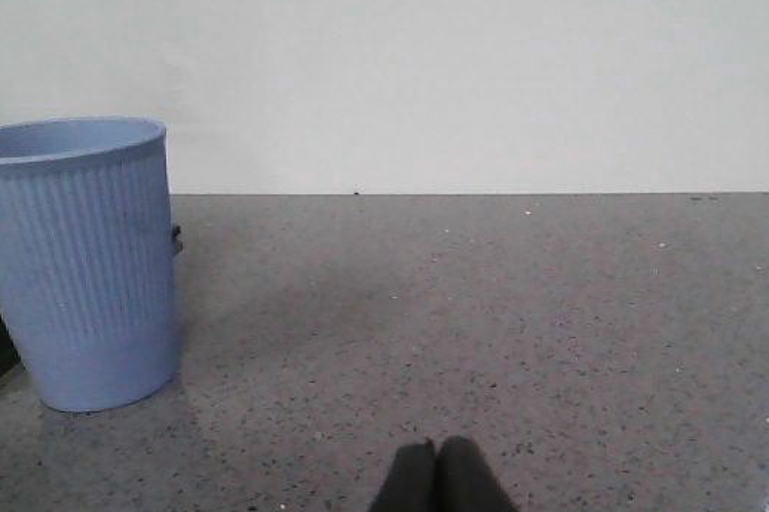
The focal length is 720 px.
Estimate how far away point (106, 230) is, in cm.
26.6
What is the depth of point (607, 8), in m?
0.512
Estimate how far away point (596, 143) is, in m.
0.550
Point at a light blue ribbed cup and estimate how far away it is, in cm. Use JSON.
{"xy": [66, 198], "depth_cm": 25.3}
